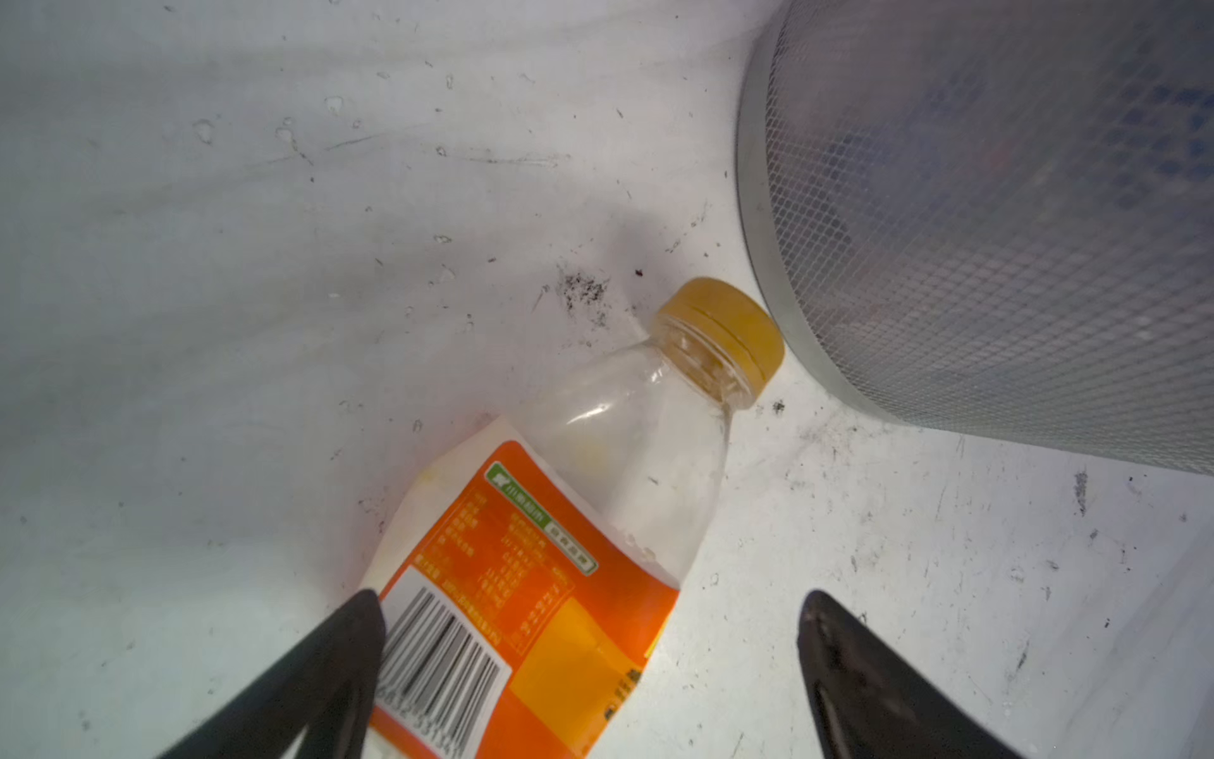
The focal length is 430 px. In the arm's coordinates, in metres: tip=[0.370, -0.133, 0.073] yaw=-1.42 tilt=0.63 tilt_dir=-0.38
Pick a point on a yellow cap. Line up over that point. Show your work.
Yellow cap: pixel (710, 304)
Going straight down, the gripper lands at: (558, 575)
Error right in the picture ≈ 0.043 m
Error up in the picture ≈ 0.072 m
Picture right, in the arm's axes = (cos(yaw), sin(yaw)) = (cos(-1.42), sin(-1.42)) = (0.150, -0.989)
Picture up, in the arm's axes = (-sin(yaw), cos(yaw)) = (0.989, 0.150)
Move = error right · picture right + error up · picture up = 0.043 · (0.150, -0.989) + 0.072 · (0.989, 0.150) = (0.078, -0.032) m
New position = tip + move = (0.370, -0.133) + (0.078, -0.032) = (0.448, -0.165) m
Length of the move = √(0.078² + (-0.032)²) = 0.084 m
Already lined up (within 0.02 m)? 0.084 ≥ 0.02, so no
